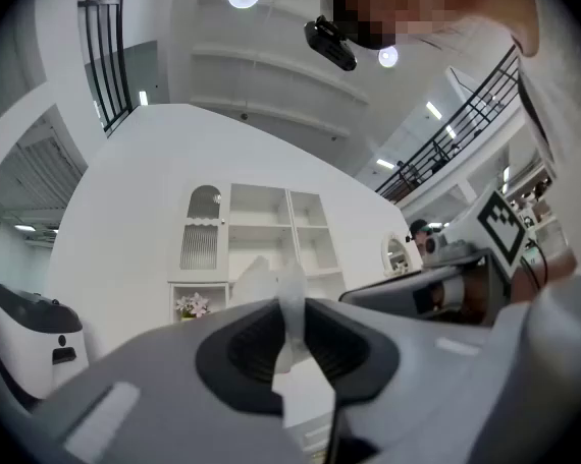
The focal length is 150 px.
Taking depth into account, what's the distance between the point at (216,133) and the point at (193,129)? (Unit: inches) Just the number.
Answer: 11.2
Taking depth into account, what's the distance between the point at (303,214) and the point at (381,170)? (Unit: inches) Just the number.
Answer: 244.7
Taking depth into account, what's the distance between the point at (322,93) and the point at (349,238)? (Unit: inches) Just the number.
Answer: 172.2
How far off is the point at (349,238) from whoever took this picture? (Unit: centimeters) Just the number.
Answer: 146.5
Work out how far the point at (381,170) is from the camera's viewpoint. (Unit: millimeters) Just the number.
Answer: 5686
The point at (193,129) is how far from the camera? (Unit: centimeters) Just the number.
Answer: 135.6
